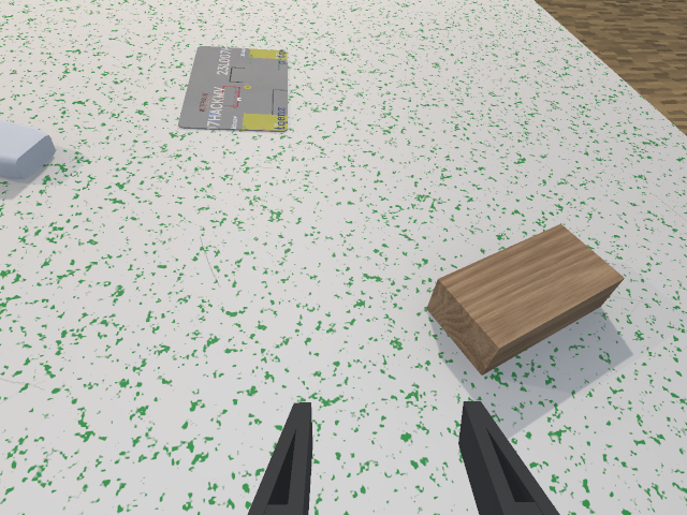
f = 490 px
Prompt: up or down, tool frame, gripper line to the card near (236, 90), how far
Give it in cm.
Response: 5.2 centimetres up

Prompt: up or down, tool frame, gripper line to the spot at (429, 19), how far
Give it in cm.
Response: 9.2 centimetres up

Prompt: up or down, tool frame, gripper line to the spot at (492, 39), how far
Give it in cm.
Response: 7.8 centimetres up

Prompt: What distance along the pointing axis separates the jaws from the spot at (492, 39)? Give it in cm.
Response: 29.5 centimetres

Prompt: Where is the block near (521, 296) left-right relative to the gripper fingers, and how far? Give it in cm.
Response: 5.2 centimetres to the right

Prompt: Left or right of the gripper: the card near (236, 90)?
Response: left

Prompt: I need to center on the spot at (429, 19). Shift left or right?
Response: right

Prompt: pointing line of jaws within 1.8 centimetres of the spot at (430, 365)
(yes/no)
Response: no

